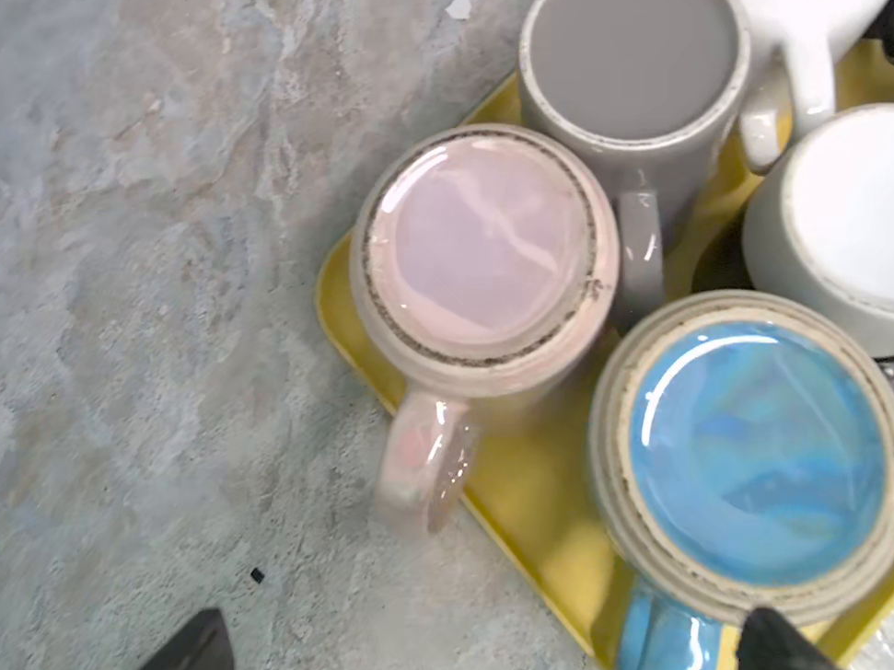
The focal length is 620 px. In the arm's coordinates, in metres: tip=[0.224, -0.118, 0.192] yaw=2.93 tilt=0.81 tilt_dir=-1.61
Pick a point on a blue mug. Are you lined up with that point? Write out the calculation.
Blue mug: pixel (753, 461)
Where the gripper would land if it went straight down: (547, 556)
Offset right in the picture ≈ 0.062 m
Offset up in the picture ≈ 0.030 m
Picture right, in the arm's axes = (cos(yaw), sin(yaw)) = (cos(2.93), sin(2.93)) = (-0.978, 0.210)
Picture up, in the arm's axes = (-sin(yaw), cos(yaw)) = (-0.210, -0.978)
Move = offset right × picture right + offset up × picture up = 0.062 × (-0.978, 0.210) + 0.030 × (-0.210, -0.978) = (-0.067, -0.016) m
New position = tip + move = (0.224, -0.118) + (-0.067, -0.016) = (0.157, -0.134) m
Distance to move = √((-0.067)² + (-0.016)²) = 0.069 m
Lined up (within 0.02 m)? 0.069 ≥ 0.02, so no
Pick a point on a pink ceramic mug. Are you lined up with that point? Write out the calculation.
Pink ceramic mug: pixel (483, 238)
Where the gripper would land if it went straight down: (547, 556)
Offset right in the picture ≈ -0.010 m
Offset up in the picture ≈ 0.092 m
Picture right, in the arm's axes = (cos(yaw), sin(yaw)) = (cos(2.93), sin(2.93)) = (-0.978, 0.210)
Picture up, in the arm's axes = (-sin(yaw), cos(yaw)) = (-0.210, -0.978)
Move = offset right × picture right + offset up × picture up = -0.010 × (-0.978, 0.210) + 0.092 × (-0.210, -0.978) = (-0.010, -0.092) m
New position = tip + move = (0.224, -0.118) + (-0.010, -0.092) = (0.214, -0.210) m
Distance to move = √((-0.010)² + (-0.092)²) = 0.093 m
Lined up (within 0.02 m)? 0.093 ≥ 0.02, so no
